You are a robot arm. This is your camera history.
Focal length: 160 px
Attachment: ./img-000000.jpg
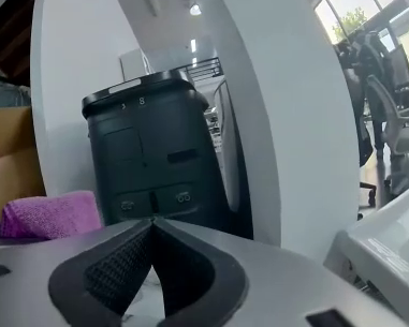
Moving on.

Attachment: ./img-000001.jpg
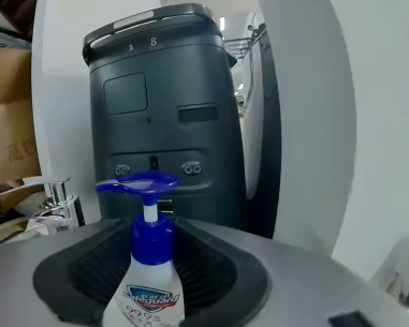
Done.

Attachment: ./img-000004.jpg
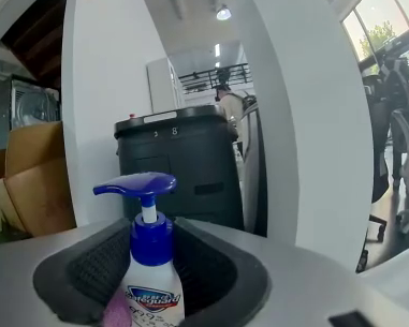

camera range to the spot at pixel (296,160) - 32.7 cm.
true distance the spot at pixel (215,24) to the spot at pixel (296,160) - 592.0 cm.
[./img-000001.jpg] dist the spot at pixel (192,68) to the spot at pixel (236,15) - 585.6 cm.
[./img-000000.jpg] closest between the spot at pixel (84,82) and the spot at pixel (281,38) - The spot at pixel (281,38).
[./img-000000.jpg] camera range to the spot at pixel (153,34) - 423.0 cm.
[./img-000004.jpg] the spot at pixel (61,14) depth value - 73.3 cm.
